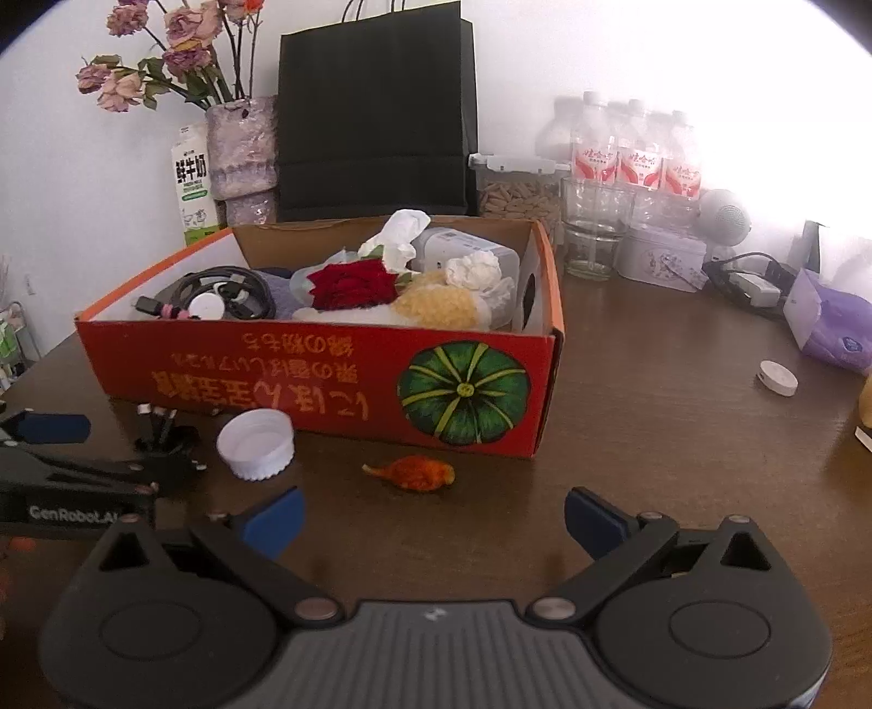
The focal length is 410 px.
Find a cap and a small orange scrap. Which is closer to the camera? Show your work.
Cap: at (773, 375), depth ~ 24.7 cm
Small orange scrap: at (419, 473), depth ~ 18.3 cm
Depths: 18.3 < 24.7
Answer: small orange scrap
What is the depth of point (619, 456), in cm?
20.1
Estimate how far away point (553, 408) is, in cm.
23.5
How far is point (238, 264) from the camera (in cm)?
39.5
